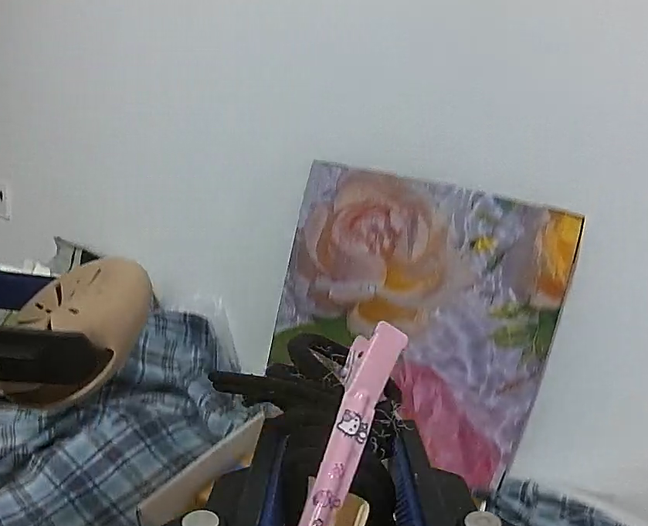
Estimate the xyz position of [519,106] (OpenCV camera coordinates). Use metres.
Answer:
(0.188, -0.157, 0.420)

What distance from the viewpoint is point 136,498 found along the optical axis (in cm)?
37.0

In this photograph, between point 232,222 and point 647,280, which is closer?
point 647,280

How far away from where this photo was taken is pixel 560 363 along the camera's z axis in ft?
1.427

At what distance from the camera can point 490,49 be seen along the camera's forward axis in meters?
0.425

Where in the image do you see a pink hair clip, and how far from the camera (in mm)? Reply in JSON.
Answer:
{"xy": [335, 490], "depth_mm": 86}

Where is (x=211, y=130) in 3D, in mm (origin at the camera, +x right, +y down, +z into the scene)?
(-148, -176, 601)

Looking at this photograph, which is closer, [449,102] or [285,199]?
[449,102]

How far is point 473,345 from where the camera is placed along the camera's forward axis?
0.425 metres

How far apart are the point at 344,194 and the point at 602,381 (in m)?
0.334

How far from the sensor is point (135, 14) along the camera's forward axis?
0.650 m

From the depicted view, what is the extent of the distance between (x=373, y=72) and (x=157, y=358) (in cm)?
40.6

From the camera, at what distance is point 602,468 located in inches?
16.64

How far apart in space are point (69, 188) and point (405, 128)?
0.626 m

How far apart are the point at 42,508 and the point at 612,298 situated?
571 millimetres

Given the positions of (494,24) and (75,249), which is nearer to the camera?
(494,24)

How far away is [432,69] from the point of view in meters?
0.456

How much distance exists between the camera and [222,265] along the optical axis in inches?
24.49
